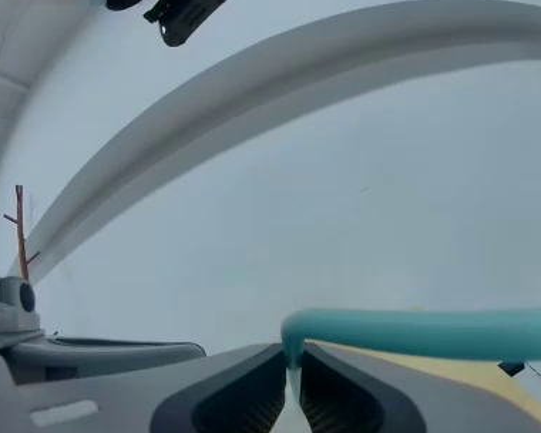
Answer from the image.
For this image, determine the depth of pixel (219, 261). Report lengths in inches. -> 23.1 inches
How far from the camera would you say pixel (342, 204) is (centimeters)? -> 50.4 centimeters
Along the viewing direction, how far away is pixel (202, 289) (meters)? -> 0.595 meters
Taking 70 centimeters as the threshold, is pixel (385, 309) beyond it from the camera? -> no
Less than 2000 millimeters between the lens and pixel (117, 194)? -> yes
